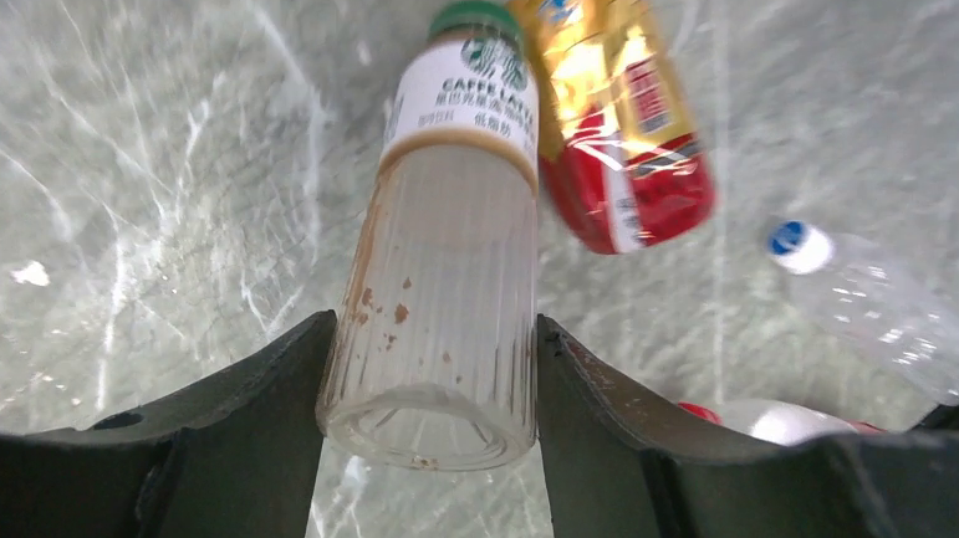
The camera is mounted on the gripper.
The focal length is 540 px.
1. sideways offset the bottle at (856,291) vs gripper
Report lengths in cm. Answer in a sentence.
Seen from the wrist camera, the bottle at (856,291) is offset from the fingertips by 26.3 centimetres to the right.
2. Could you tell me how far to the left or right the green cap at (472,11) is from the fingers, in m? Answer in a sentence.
Measured left/right from the fingertips, the green cap at (472,11) sits 0.010 metres to the right.
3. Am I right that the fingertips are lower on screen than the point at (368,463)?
No.
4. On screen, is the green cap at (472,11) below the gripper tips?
No.
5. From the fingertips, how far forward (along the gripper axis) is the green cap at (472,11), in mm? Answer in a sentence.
Depth-wise, along the approach, the green cap at (472,11) lies in front of the fingers by 121 millimetres.
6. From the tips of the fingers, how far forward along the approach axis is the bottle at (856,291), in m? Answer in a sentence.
Along where the gripper points, the separation between its tips and the bottle at (856,291) is 0.125 metres.
